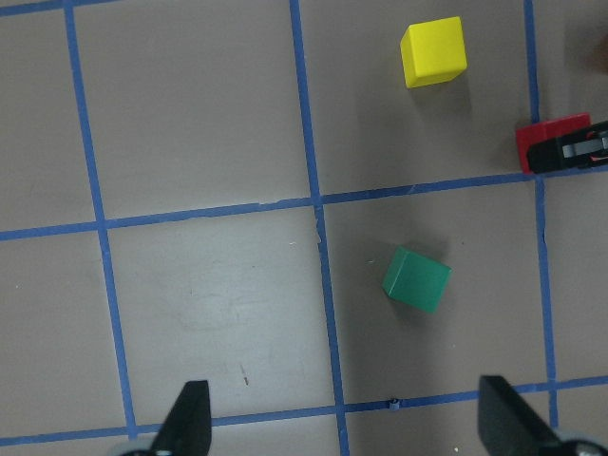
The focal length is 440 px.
<question>Would you say pixel (205, 206) lies more than 100 centimetres from where the camera is? (Y/N)</question>
<answer>N</answer>
<question>Tell me how far into the scene pixel (60, 78) sits, measured from the camera. Round it.</question>
<answer>approximately 47 centimetres</answer>
<question>Checking: how far is pixel (551, 414) from my camera right now? Round it.</question>
<answer>approximately 50 centimetres</answer>
<question>What's the depth to pixel (159, 16)? Round it.</question>
<answer>approximately 46 centimetres</answer>
<question>Between pixel (60, 78) and pixel (51, 240), what's the distance? Round it.</question>
<answer>approximately 18 centimetres</answer>
<question>Is the separation between pixel (51, 240) and the camera under 80 centimetres? (Y/N)</question>
<answer>Y</answer>
<question>What is the depth value of pixel (185, 58)? Round it.</question>
<answer>approximately 47 centimetres</answer>
